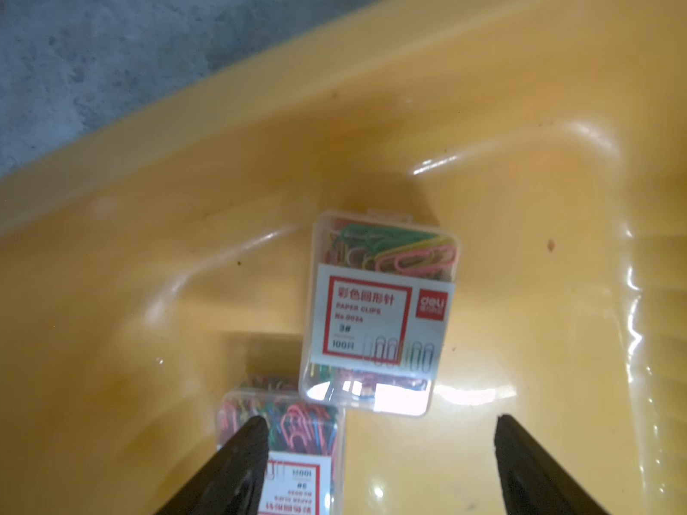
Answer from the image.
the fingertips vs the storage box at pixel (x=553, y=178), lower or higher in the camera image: Lower
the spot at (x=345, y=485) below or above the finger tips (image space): Below
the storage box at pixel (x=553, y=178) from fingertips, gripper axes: Right: 7.1 centimetres / up: 6.4 centimetres / forward: 5.7 centimetres
